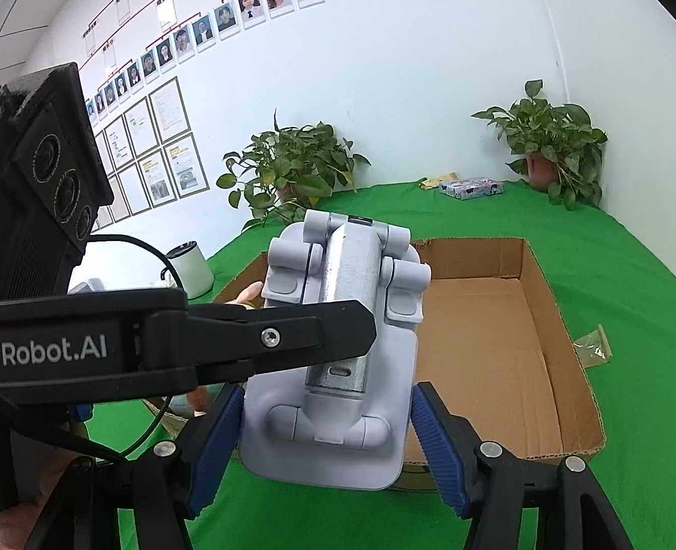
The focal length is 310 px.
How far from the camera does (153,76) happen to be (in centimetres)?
121.6

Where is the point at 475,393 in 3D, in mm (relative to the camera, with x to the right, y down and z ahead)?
(147, 123, 292)

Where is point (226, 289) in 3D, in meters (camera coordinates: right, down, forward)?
(-0.171, 0.020, 0.456)

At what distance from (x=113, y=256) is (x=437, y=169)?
2.375 m

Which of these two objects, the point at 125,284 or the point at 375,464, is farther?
the point at 125,284

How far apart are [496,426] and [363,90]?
1190 millimetres

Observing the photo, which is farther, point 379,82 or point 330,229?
point 379,82

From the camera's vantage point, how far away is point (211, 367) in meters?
0.069

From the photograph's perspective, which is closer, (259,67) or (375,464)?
(375,464)

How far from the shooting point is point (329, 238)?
0.412 ft

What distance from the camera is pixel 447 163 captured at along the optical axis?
44.07 inches

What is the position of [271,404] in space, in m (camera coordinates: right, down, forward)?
(-0.023, 0.044, 0.100)

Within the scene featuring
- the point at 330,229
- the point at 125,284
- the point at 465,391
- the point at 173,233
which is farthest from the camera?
the point at 125,284

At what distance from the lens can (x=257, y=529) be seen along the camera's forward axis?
0.665ft

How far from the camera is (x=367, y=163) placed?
1213mm

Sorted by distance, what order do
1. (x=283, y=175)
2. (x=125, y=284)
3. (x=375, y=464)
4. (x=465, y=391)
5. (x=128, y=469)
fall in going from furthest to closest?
(x=125, y=284), (x=283, y=175), (x=465, y=391), (x=375, y=464), (x=128, y=469)

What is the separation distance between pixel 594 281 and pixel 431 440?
21.39 inches

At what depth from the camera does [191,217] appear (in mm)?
1608

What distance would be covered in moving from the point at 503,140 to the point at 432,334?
3.270ft

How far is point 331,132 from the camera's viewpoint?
1.145 metres

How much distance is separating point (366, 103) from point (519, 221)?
0.745m

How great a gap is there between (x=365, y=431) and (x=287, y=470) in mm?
32

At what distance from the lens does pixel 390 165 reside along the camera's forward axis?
118.8cm
